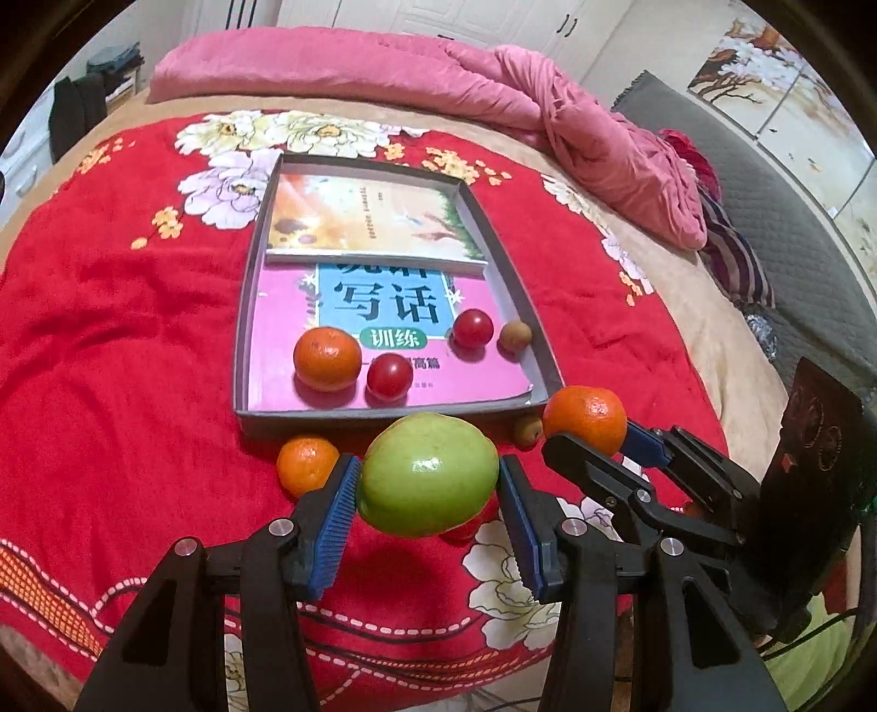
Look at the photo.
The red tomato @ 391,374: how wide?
2.9 cm
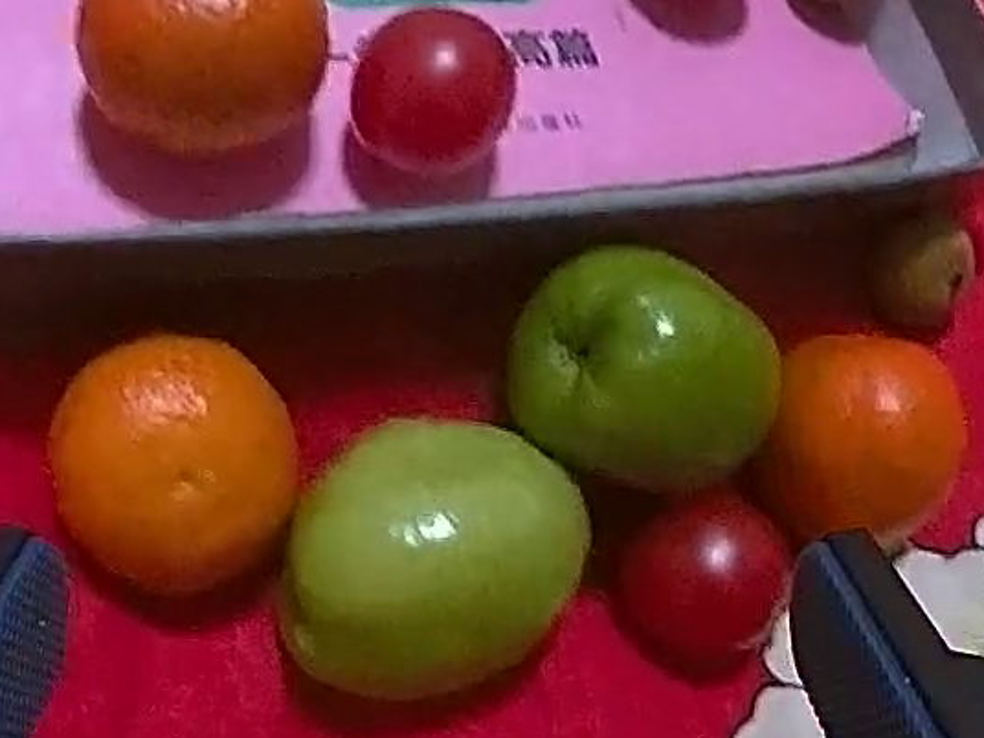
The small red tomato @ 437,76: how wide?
2.8 cm
